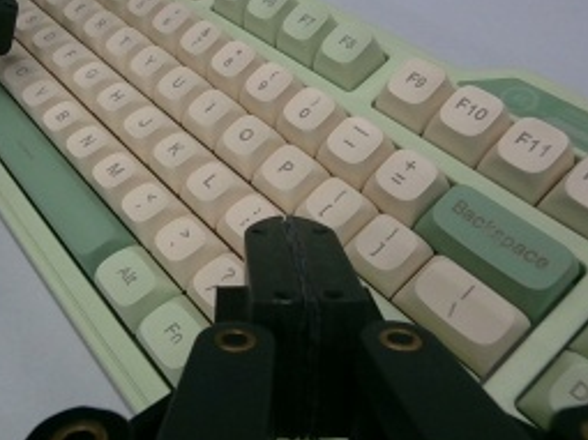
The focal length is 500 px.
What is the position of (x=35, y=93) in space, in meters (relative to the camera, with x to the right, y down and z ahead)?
(-0.100, -0.049, 0.184)

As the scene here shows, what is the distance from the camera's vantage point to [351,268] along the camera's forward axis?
86 millimetres

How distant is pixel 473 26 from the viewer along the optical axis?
0.22 meters

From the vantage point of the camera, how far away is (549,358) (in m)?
0.12

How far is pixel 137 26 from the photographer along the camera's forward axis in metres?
0.20

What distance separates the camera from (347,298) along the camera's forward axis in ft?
0.25

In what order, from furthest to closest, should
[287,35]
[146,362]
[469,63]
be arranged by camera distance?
[469,63] → [287,35] → [146,362]

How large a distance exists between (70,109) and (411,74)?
0.12 meters

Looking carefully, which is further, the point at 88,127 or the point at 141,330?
the point at 88,127

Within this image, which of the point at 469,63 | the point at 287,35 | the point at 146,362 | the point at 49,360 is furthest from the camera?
the point at 469,63

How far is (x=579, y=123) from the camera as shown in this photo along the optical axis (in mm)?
150

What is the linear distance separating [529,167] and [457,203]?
21 millimetres

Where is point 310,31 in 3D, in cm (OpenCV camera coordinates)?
(0.5, -6.5, 17.3)

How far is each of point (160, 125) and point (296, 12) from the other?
2.46 inches

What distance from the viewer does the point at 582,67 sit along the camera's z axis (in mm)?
202

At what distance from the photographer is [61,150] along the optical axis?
173 mm

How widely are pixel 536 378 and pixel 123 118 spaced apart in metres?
0.15

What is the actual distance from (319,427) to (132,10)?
0.605 ft

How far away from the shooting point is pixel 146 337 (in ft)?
0.42

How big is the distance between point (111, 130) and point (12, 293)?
0.228 feet

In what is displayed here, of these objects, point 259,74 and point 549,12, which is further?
point 549,12

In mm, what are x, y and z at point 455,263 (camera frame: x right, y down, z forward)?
(39, 11, 129)

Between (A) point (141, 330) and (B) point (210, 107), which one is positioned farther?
(B) point (210, 107)
